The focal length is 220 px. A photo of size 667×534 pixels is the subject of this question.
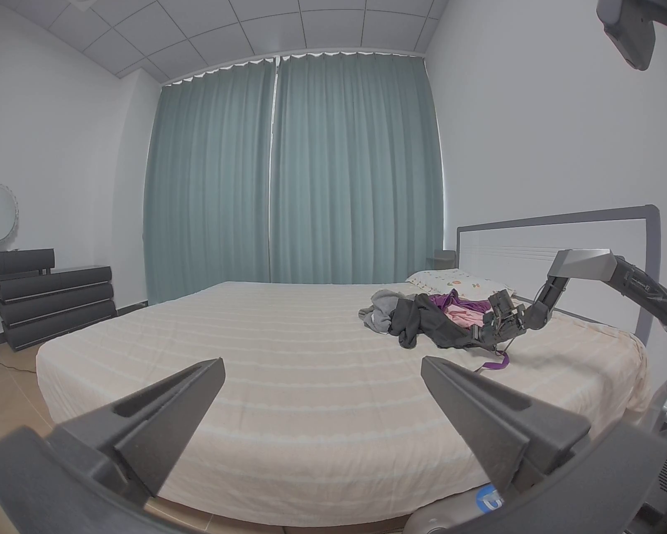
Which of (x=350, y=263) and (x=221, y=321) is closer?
(x=221, y=321)

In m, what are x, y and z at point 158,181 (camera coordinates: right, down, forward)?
(-2.011, -0.970, 1.911)

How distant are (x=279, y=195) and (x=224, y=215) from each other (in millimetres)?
595

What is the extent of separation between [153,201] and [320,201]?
1951mm

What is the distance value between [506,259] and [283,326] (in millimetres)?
1288

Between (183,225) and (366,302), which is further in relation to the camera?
(183,225)

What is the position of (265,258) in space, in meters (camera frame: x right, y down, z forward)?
(-0.655, -0.079, 1.998)

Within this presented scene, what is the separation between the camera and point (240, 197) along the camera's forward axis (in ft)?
6.34

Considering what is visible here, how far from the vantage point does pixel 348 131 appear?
6.107 feet

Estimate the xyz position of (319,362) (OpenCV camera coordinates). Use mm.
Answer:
(-36, 256, 550)

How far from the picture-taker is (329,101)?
1823 mm

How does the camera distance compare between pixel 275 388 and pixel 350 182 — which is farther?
pixel 350 182

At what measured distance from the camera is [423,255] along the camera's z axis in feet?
6.57

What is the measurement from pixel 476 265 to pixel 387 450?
4.891 feet

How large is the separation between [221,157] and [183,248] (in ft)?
3.40

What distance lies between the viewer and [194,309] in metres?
0.92

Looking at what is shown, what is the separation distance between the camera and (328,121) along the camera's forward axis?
1849mm

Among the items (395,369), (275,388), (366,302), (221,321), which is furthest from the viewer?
(366,302)

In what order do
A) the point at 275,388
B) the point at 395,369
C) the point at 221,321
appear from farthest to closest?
the point at 221,321 → the point at 395,369 → the point at 275,388

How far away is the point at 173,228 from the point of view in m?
1.97

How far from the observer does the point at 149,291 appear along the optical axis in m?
2.06

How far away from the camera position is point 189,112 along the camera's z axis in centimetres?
182.5

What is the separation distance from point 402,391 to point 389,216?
5.694 feet
